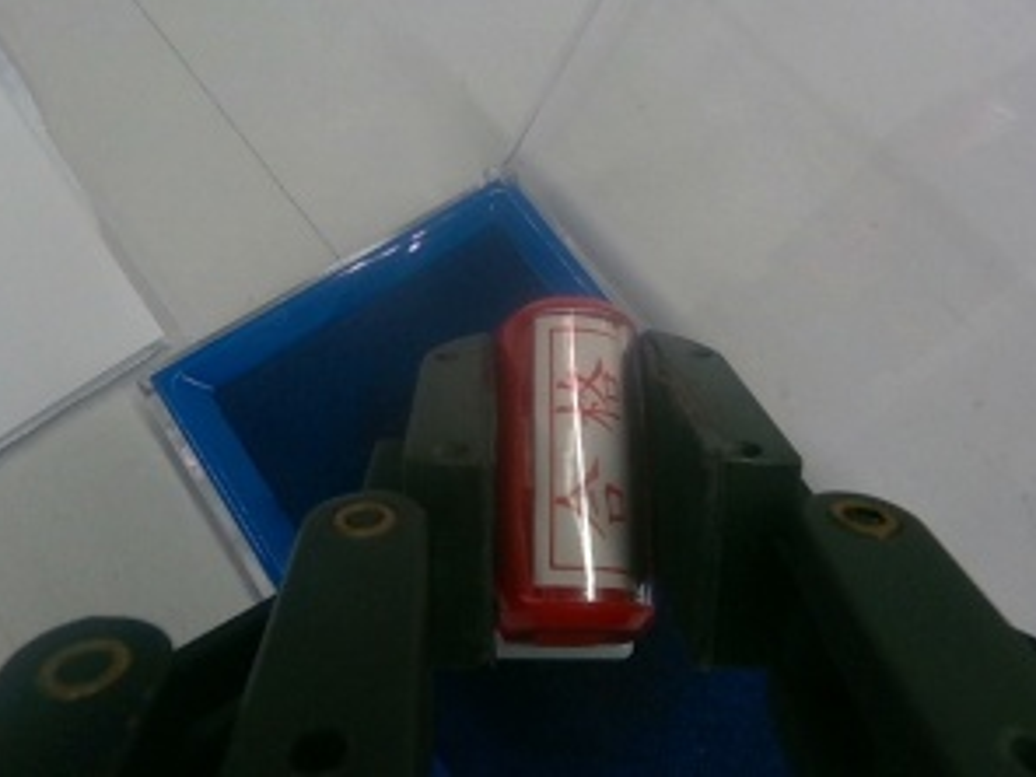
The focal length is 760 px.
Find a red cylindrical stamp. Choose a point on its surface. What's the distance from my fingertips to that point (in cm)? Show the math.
Where the fingertips would meet: at (559, 400), depth ≈ 11.2 cm
Red cylindrical stamp: at (575, 593), depth ≈ 8.6 cm
Forward = object depth - fingertip depth = 8.6 - 11.2 = -2.6 cm
Right of the fingertips ≈ 0.0 cm
Down from the fingertips ≈ 2.0 cm
Distance = sqrt(forward^2 + right^2 + down^2) = sqrt((-2.6)^2 + 0.0^2 + 2.0^2) = 3.3 cm
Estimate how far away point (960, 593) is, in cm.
6.1
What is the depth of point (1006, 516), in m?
0.16
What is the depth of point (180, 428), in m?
0.14
